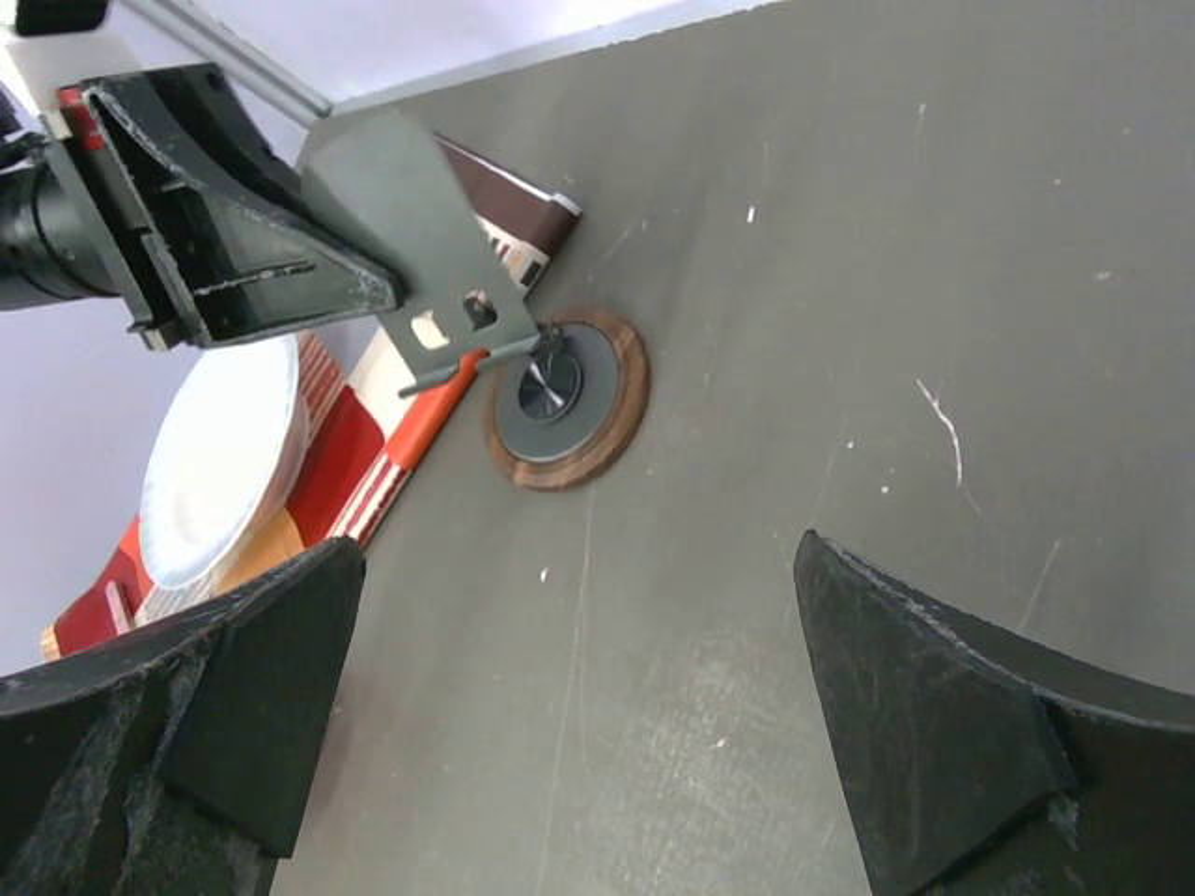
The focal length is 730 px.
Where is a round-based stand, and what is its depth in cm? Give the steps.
Position in the image: (566, 409)
Edge pixels: (501, 471), (637, 335)
Span in the image = √((637 - 501)² + (471 - 335)²) = 192 px
True span ≈ 9.5 cm
Distance = focal length · true span / span in the image = 730 · 9.5 / 192 = 36.1 cm
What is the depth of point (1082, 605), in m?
0.203
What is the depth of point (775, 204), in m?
0.318
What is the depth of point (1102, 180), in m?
0.235
